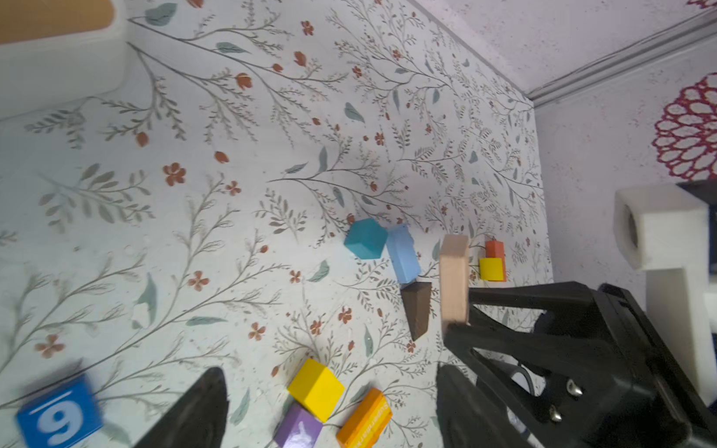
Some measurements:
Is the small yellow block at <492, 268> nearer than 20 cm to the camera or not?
No
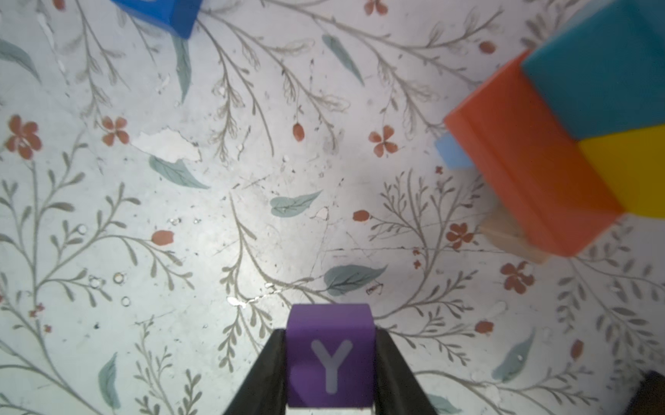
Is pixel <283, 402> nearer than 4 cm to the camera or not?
No
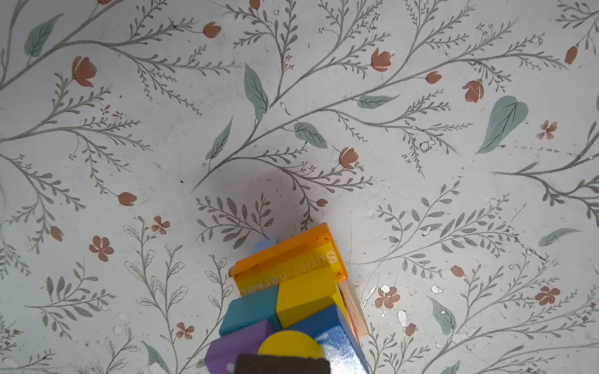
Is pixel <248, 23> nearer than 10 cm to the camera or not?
No
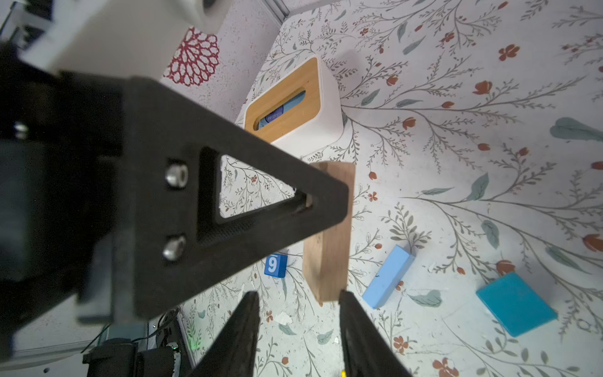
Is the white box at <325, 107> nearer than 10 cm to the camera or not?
No
